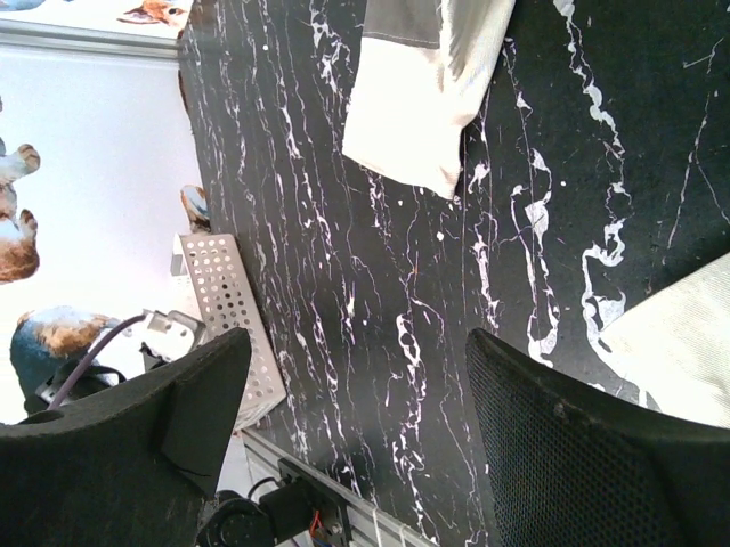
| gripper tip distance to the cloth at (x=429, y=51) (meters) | 0.204 |
